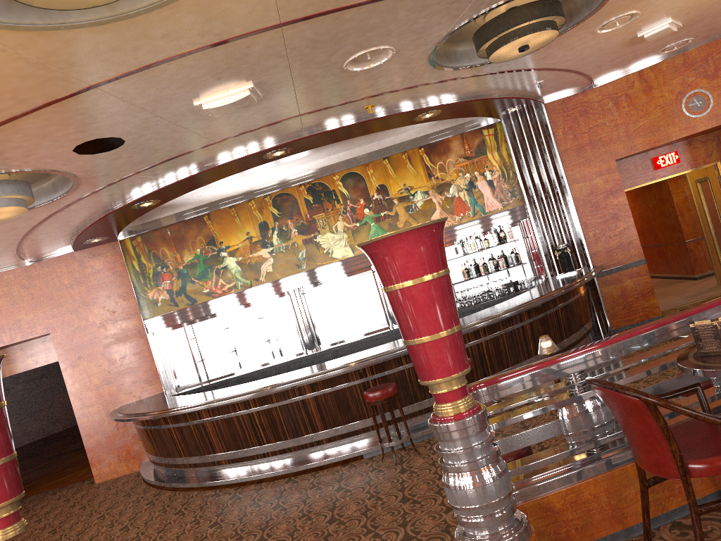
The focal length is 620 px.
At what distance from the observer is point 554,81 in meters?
8.18

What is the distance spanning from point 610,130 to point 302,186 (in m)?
4.69

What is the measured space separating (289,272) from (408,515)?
5.50 m

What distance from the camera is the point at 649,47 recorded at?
7.90 m

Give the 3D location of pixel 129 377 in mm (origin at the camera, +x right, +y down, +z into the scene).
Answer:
(-3611, 1541, 9747)

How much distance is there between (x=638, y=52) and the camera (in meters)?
7.99

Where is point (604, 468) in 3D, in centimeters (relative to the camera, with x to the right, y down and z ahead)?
(112, 86, 286)

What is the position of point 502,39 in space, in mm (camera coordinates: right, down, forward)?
(1218, -2060, 5361)

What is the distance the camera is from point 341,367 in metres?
6.65

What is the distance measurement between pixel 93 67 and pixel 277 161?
16.7 ft

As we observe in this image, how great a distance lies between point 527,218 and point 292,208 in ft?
11.9

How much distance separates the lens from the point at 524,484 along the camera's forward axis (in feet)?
9.35

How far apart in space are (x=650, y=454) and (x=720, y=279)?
9357 mm

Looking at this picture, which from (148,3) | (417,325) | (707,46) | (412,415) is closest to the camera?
(417,325)

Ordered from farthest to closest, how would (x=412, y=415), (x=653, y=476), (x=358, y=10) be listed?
(x=412, y=415) > (x=358, y=10) > (x=653, y=476)

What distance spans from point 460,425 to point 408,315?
474 millimetres

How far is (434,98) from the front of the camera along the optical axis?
7169 mm

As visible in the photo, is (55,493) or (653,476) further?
(55,493)

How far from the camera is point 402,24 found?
4.66 meters

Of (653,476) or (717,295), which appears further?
(717,295)

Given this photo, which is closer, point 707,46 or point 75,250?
point 707,46

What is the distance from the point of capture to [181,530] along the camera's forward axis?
618cm

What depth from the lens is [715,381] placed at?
306 cm
